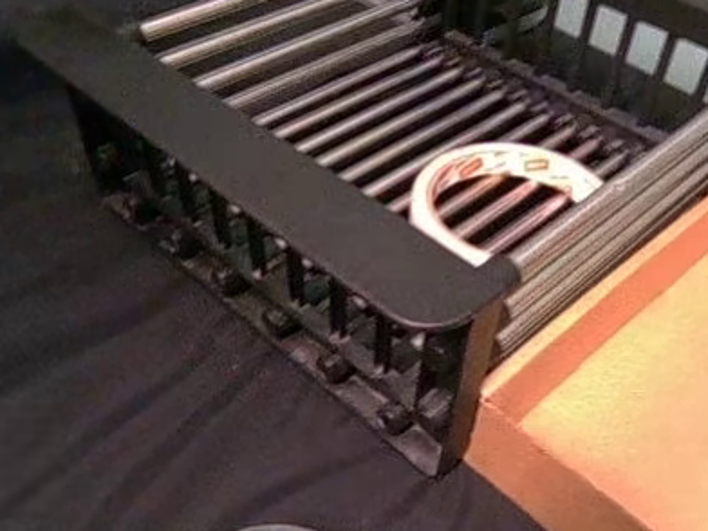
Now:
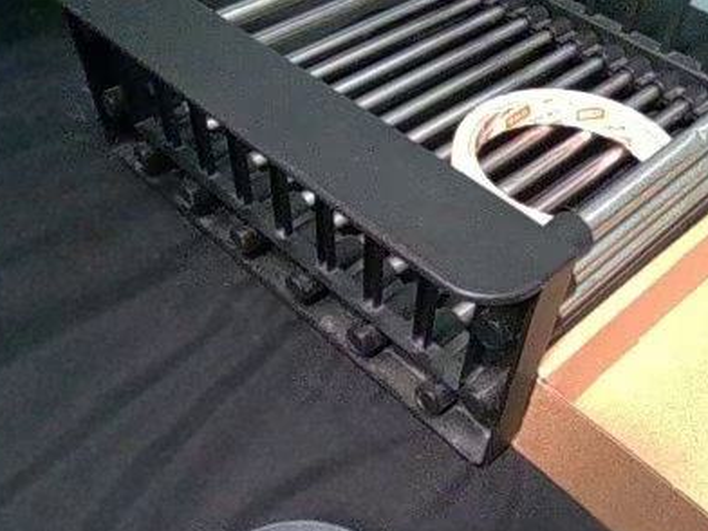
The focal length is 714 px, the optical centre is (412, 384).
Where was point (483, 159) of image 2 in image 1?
[439, 206]
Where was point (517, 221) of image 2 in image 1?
[455, 263]
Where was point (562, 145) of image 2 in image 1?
[512, 192]
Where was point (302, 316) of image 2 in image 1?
[276, 348]
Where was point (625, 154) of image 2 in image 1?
[567, 200]
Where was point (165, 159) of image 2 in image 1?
[152, 209]
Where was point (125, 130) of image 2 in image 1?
[116, 184]
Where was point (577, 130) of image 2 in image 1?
[525, 180]
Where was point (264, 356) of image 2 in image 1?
[242, 384]
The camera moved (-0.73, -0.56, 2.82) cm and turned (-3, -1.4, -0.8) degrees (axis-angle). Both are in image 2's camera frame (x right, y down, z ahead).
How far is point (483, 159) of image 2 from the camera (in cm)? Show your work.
In image 1: (439, 206)
Lens distortion: small
With the camera's turn undone = (439, 206) rotated by (3, 1.4, 0.8) degrees = (460, 166)
Shift in x = 460 − 483 = -23 px
Pixels from centre = 460 − 412 = 48 px
Depth = (focal length × move right − pixels from centre × move ahead) / shift = (714 × (-0.73) − 48 × 2.82) / (-23) = (-521.22 − 135.36) / (-23) = -656.58 / (-23) = 28.5 cm
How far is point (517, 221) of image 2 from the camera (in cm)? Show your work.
In image 1: (455, 263)
Lens distortion: small
With the camera's turn undone = (455, 263) rotated by (3, 1.4, 0.8) degrees = (475, 225)
Shift in x = 475 − 517 = -42 px
Pixels from centre = 475 − 412 = 63 px
Depth = (focal length × move right − pixels from centre × move ahead) / shift = (714 × (-0.73) − 63 × 2.82) / (-42) = (-521.22 − 177.66) / (-42) = -698.88 / (-42) = 16.6 cm
